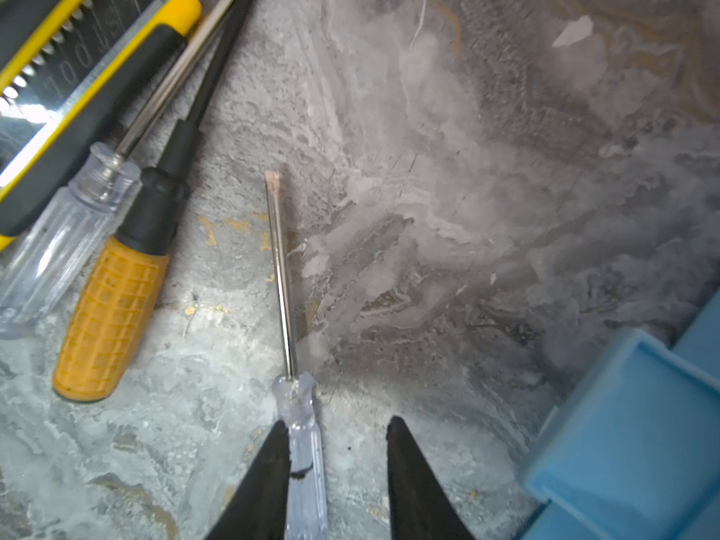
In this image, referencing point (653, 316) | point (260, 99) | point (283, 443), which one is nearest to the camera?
point (283, 443)

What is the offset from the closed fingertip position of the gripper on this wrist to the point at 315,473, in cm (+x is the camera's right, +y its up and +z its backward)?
(-0.8, -2.9, -2.8)

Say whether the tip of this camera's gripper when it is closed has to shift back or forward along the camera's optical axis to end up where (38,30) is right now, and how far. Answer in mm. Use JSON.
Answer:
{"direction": "back", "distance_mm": 21}

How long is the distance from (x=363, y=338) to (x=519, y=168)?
0.264 ft

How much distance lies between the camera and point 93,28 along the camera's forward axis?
0.081m

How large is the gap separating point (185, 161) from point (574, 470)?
0.143 m

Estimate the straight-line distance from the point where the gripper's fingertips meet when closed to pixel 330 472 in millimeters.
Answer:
45

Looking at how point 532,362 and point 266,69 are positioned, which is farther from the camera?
point 532,362

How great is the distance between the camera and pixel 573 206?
114 mm

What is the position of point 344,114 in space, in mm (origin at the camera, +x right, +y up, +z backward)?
(-6, 51, -104)

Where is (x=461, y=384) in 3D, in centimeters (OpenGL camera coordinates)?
(3.9, -4.2, -12.3)

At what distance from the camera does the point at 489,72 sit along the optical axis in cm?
10.5

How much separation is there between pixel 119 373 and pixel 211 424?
0.132ft

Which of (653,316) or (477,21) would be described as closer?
(477,21)

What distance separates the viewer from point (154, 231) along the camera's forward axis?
0.314 feet

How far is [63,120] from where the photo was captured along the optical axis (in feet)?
0.283

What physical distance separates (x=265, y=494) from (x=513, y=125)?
0.125 m

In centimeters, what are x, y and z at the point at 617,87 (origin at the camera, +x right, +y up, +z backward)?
(8.5, 5.7, -10.8)

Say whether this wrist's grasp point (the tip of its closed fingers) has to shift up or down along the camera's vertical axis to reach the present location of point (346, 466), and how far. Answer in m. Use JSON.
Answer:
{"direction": "down", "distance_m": 0.028}

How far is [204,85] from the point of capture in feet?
0.314

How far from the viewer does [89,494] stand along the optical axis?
0.124 metres

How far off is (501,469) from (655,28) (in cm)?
15.6

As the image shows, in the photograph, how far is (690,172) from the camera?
0.374 ft

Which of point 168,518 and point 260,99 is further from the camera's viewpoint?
point 168,518

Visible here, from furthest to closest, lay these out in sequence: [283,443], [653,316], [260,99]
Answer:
[653,316] > [260,99] > [283,443]

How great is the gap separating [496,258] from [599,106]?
0.057 m

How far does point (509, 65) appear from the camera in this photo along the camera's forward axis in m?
0.105
